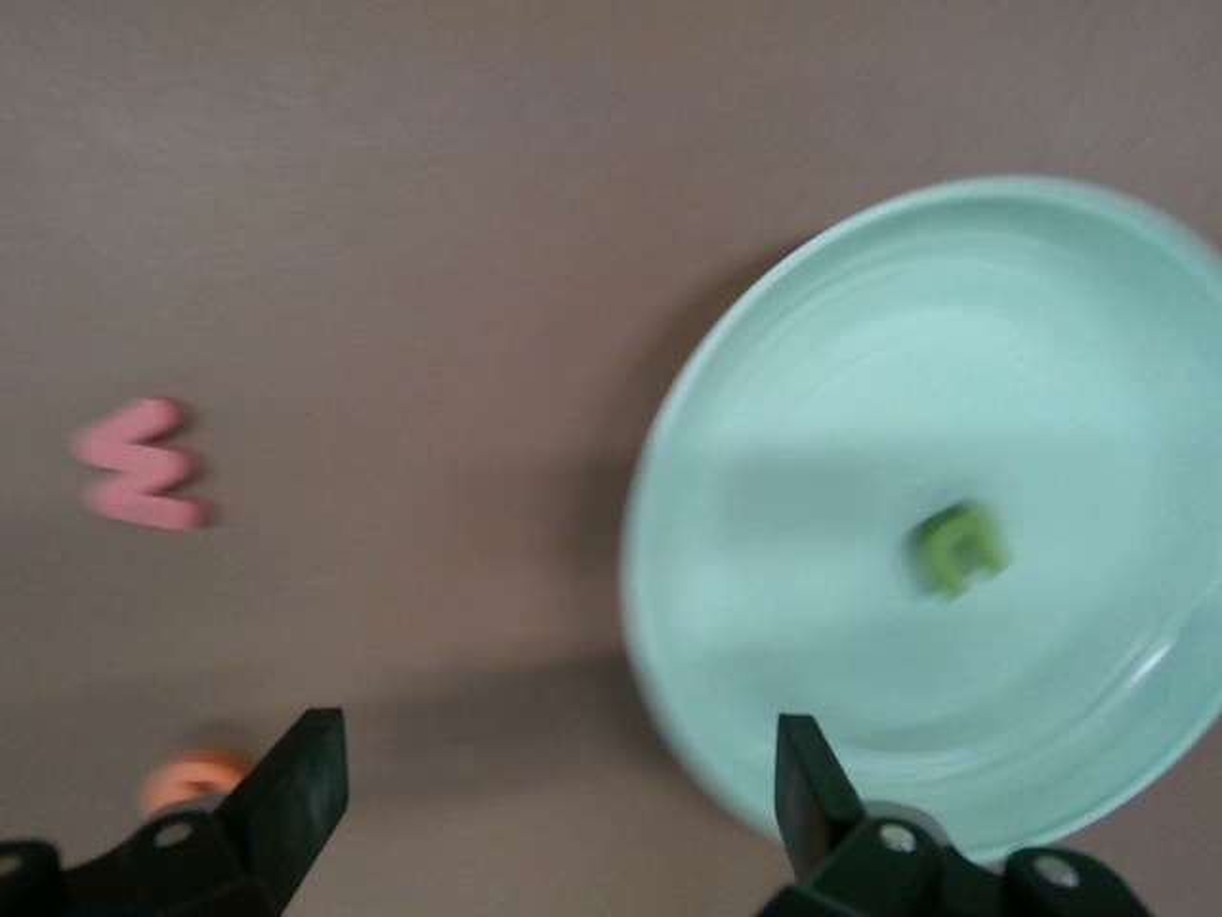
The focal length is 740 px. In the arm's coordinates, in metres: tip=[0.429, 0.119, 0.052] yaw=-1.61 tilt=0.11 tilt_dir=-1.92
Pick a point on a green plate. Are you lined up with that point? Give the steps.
Green plate: pixel (764, 629)
Where the gripper would land: (557, 632)
Gap right in the picture ≈ 0.063 m
Gap up in the picture ≈ -0.002 m
Picture right, in the arm's axes = (cos(yaw), sin(yaw)) = (cos(-1.61), sin(-1.61)) = (-0.039, -0.999)
Picture up, in the arm's axes = (-sin(yaw), cos(yaw)) = (0.999, -0.039)
Move = gap right × picture right + gap up × picture up = 0.063 × (-0.039, -0.999) + (-0.002) × (0.999, -0.039) = (-0.004, -0.063) m
New position = tip + move = (0.429, 0.119) + (-0.004, -0.063) = (0.425, 0.056) m
Length of the move = √((-0.004)² + (-0.063)²) = 0.063 m
Lined up (within 0.02 m)? 0.063 ≥ 0.02, so no
